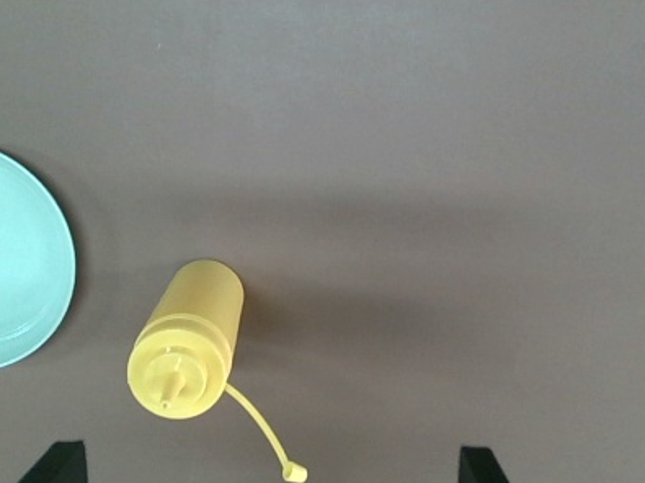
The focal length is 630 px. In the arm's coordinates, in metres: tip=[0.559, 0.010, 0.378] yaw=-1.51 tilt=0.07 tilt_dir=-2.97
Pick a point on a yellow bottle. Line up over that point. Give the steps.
Yellow bottle: pixel (180, 361)
Where the gripper would land: (300, 218)
Offset right in the image ≈ -0.070 m
Offset up in the image ≈ -0.057 m
Image right, in the arm's axes = (cos(yaw), sin(yaw)) = (cos(-1.51), sin(-1.51)) = (0.061, -0.998)
Image up, in the arm's axes = (-sin(yaw), cos(yaw)) = (0.998, 0.061)
Move = offset right * image right + offset up * image up = -0.070 * (0.061, -0.998) + (-0.057) * (0.998, 0.061) = (-0.061, 0.066) m
Goal = tip + move = (0.559, 0.010) + (-0.061, 0.066) = (0.498, 0.076) m
Distance to move = sqrt((-0.061)^2 + 0.066^2) = 0.090 m
Lined up before the move (within 0.02 m)? 0.090 >= 0.02, so no
